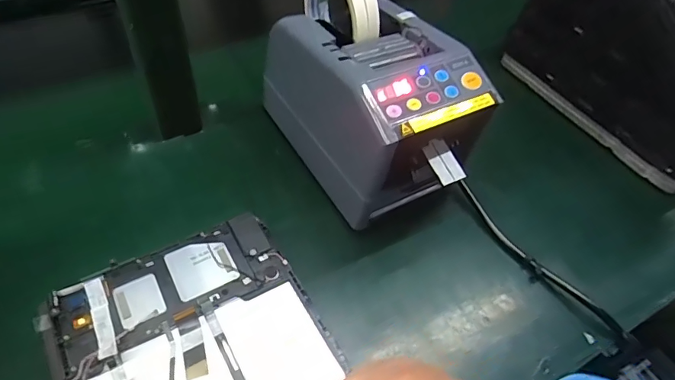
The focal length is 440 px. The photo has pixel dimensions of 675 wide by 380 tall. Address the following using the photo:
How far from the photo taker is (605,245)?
15.54 inches

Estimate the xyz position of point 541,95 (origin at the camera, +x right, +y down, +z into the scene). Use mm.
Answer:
(245, -114, 544)

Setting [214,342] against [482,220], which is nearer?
[214,342]

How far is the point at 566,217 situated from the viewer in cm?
40.3

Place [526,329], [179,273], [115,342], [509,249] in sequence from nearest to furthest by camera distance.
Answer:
[115,342], [179,273], [526,329], [509,249]

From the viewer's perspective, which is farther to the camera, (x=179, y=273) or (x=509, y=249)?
(x=509, y=249)

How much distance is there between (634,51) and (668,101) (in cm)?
6.0

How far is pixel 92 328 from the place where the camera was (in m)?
0.27

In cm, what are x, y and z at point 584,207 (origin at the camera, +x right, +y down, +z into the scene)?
(22.6, 1.6, 41.6)

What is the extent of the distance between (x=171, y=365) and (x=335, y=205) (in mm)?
186

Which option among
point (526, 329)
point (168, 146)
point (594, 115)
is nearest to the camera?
point (526, 329)

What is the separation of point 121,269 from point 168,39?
0.19m

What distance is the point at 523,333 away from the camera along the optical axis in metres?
0.34

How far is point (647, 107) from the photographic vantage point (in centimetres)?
46.4

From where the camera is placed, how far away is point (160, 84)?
383mm

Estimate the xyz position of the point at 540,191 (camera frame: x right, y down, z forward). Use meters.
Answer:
(0.188, 0.002, 0.420)

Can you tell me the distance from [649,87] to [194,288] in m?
0.47

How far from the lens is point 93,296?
280 mm

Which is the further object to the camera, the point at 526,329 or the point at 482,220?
the point at 482,220

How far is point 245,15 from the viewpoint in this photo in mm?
1289

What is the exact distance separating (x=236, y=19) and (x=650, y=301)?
48.03 inches

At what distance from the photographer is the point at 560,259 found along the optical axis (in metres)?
0.40

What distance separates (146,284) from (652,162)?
48.0cm
